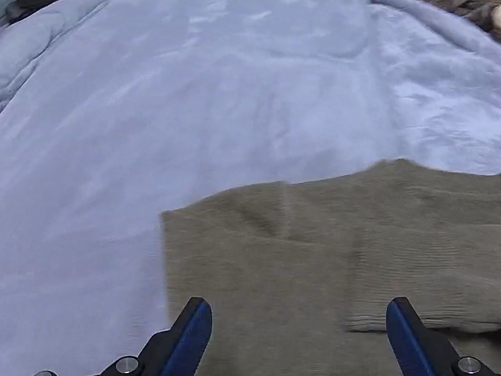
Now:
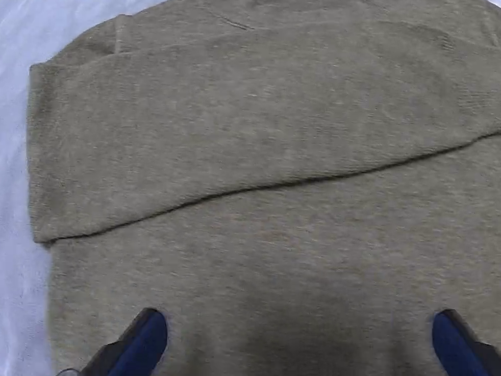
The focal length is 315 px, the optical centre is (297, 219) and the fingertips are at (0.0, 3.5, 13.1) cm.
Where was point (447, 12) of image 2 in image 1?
out of view
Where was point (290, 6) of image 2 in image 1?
[451, 217]
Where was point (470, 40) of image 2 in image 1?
out of view
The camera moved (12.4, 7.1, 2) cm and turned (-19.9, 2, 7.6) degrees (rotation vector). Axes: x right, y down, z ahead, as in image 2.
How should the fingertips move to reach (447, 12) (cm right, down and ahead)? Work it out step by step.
Match in image 1: out of view, so can't triangulate
Depth by eye ≈ 20.8 cm
Right of the camera ≈ 13.1 cm
Down from the camera ≈ -18.1 cm
Offset = (right, down, depth) - fingertips = (13.1, -18.1, 20.8) - (0.0, 3.5, 13.1) = (13.1, -21.6, 7.7) cm
Is that point where the fingertips would close? no
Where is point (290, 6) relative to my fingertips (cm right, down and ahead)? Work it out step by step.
Match in image 1: (451, 217)
Lens distortion: too large to triangulate
Depth by eye ≈ 21.4 cm
Right of the camera ≈ -0.6 cm
Down from the camera ≈ -17.4 cm
Offset = (right, down, depth) - fingertips = (-0.6, -17.4, 21.4) - (0.0, 3.5, 13.1) = (-0.6, -20.9, 8.3) cm
Is that point where the fingertips would close? no
